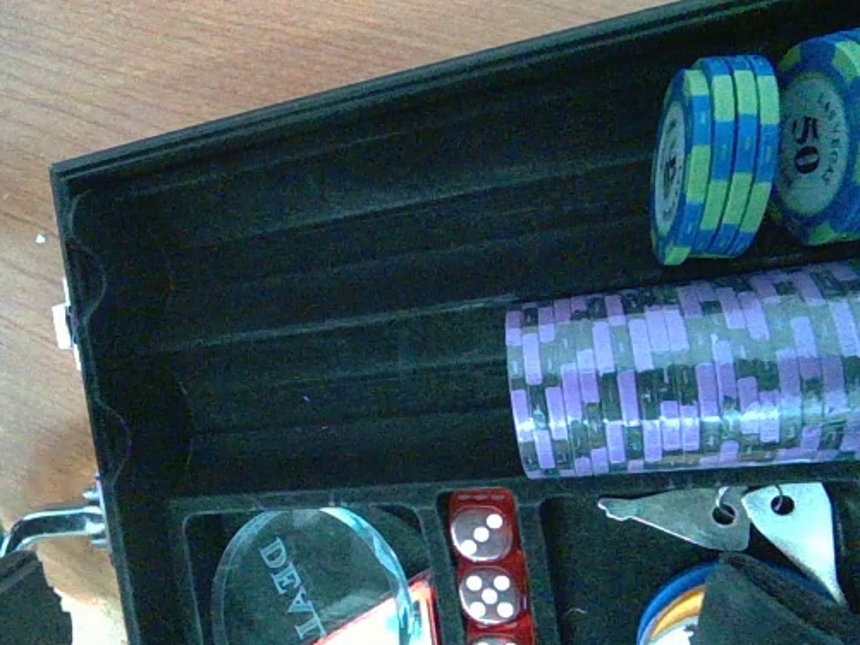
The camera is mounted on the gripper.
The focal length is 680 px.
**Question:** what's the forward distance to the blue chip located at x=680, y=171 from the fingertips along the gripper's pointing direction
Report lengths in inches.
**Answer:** 2.6 in from the fingertips.

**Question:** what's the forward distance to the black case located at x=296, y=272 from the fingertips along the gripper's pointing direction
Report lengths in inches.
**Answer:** 4.2 in from the fingertips.

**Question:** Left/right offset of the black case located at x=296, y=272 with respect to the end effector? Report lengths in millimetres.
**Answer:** 23 mm left, roughly.

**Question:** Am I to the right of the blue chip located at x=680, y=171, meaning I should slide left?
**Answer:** No.

